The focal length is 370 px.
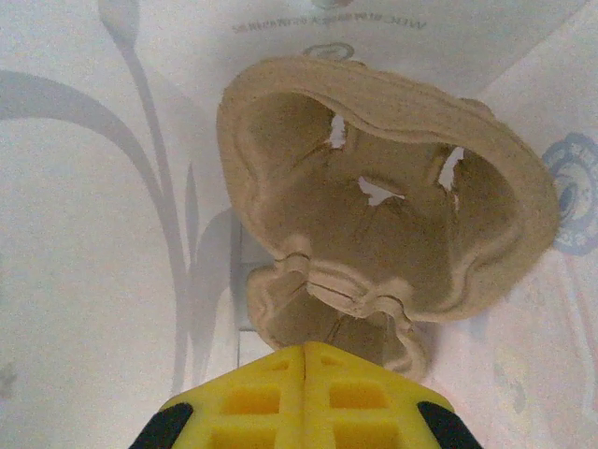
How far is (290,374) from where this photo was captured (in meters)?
0.074

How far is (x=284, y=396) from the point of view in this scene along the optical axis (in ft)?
0.221

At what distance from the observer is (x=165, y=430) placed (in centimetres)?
5.6

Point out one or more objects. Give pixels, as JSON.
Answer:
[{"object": "tray", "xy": [280, 187]}]

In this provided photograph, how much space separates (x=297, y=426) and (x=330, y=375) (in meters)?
0.017

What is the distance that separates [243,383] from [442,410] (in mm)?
37

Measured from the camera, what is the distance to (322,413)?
6.1 cm

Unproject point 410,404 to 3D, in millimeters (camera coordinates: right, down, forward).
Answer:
(19, 31, 62)

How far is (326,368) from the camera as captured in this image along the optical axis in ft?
0.254

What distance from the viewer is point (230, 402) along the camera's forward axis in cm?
6.9

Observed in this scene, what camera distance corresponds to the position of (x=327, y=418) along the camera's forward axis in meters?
0.059

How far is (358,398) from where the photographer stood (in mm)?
72

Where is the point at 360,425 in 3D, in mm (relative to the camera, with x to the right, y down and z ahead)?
(10, 32, 58)
